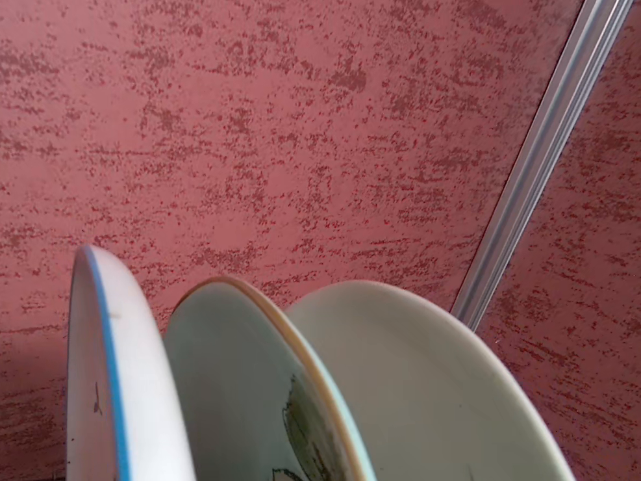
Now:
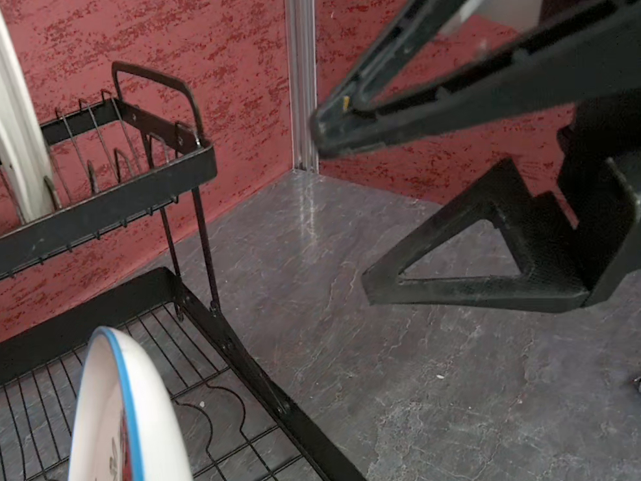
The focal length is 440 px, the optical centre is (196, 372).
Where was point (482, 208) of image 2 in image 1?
moved
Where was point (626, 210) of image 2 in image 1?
moved
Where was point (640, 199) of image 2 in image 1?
moved
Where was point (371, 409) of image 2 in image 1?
out of view
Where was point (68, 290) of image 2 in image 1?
out of view
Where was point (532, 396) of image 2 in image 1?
out of view
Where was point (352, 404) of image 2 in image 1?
out of view
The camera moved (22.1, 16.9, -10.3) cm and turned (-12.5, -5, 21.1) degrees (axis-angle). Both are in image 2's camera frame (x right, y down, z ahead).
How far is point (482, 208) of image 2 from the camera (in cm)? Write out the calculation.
Match in image 1: it moved, so can't triangulate
Estimated depth ≈ 19.3 cm
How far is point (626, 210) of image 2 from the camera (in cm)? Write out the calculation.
Match in image 1: it moved, so can't triangulate
Estimated depth ≈ 13.1 cm
